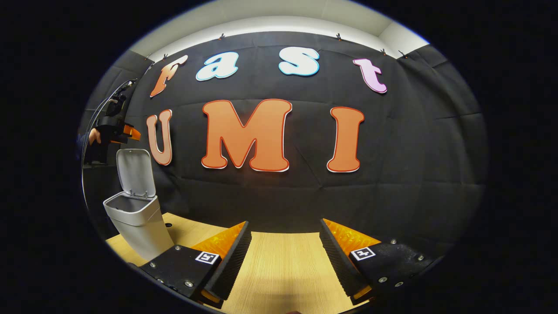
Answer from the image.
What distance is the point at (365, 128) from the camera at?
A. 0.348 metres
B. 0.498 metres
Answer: B
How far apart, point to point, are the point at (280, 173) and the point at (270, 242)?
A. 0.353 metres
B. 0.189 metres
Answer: A
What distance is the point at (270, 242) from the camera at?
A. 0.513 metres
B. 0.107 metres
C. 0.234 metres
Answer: A
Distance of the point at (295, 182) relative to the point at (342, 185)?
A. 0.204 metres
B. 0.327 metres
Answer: A
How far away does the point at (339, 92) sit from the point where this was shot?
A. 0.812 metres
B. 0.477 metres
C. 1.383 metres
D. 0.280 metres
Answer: B
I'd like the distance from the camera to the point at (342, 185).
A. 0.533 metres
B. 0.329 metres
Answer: A
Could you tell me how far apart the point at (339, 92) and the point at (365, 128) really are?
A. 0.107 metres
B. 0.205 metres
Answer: B
